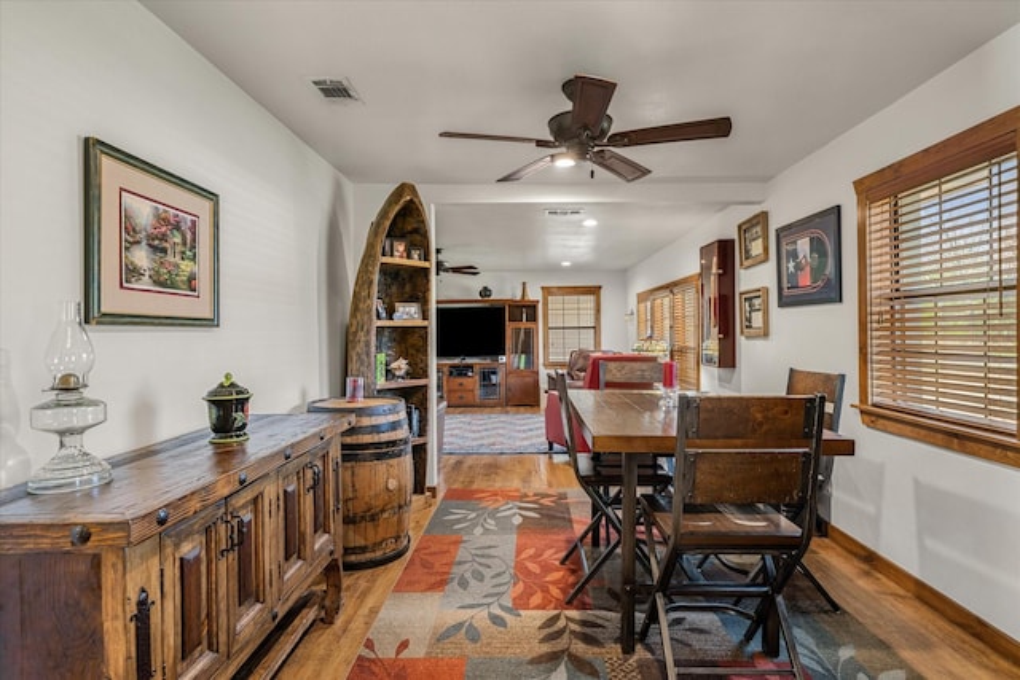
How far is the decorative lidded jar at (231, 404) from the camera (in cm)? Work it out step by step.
Edge pixels: (228, 372), (228, 444)
Actual size ≈ 24.6 cm
Size in the image = 444 - 372 = 72 px
Focal length ≈ 520 px
Distance = focal length * actual size / size in the image = 520 * 24.6 / 72 = 177.7 cm
